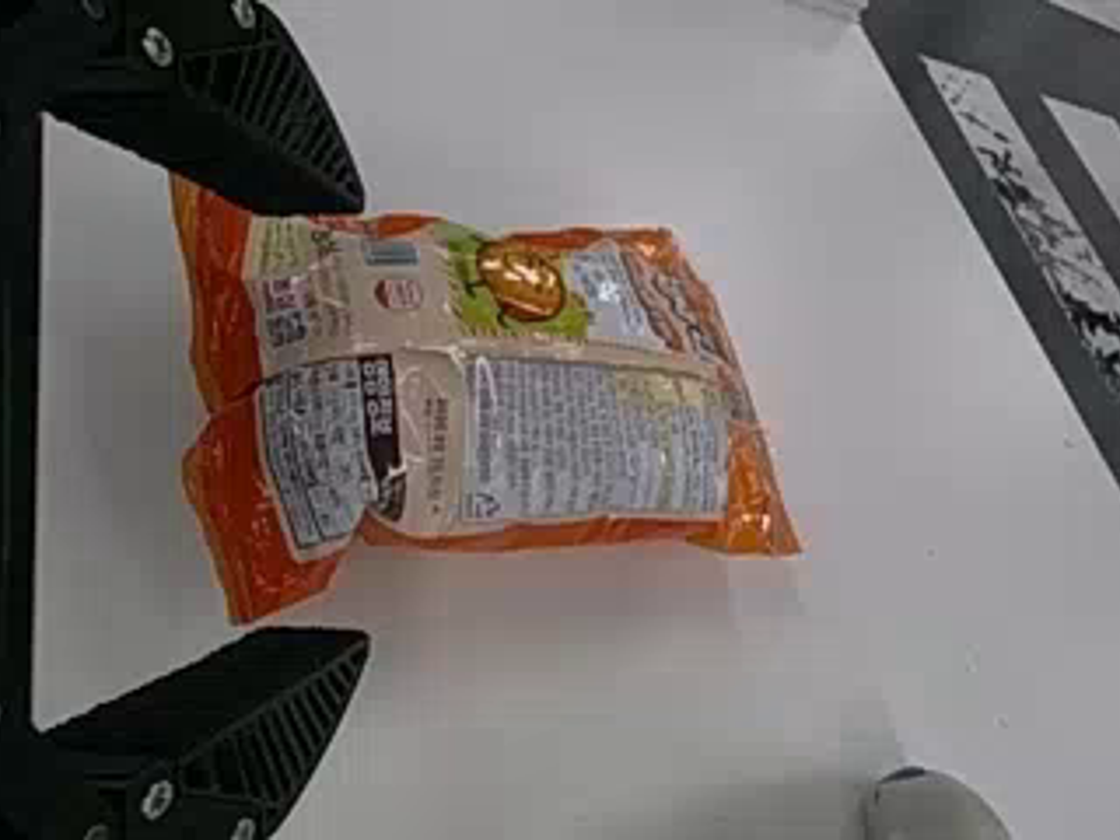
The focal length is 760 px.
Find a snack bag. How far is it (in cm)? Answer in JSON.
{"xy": [502, 404], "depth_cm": 25.3}
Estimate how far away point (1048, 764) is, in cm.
37.3
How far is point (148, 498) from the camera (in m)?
0.244
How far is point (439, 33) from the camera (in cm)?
42.6
